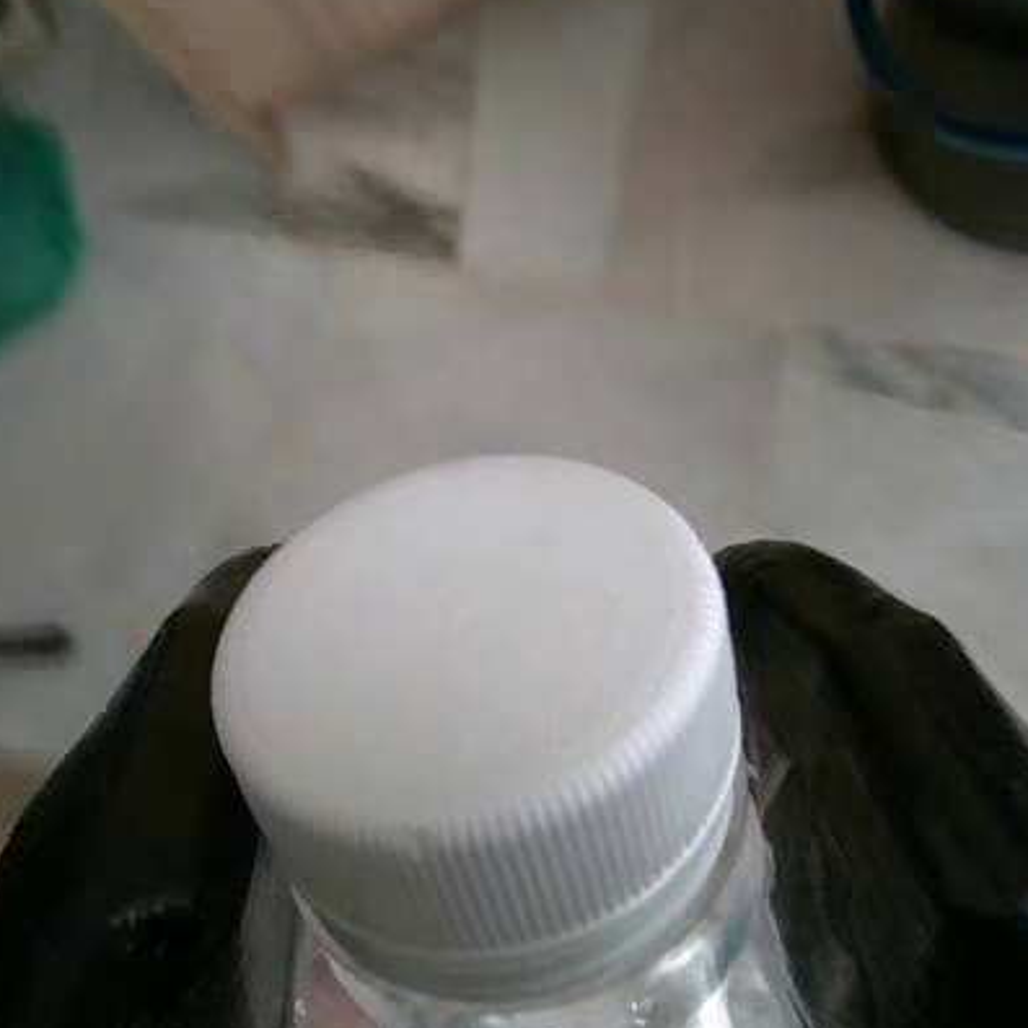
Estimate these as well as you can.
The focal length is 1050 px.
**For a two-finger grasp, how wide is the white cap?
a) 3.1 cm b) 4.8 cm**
a)

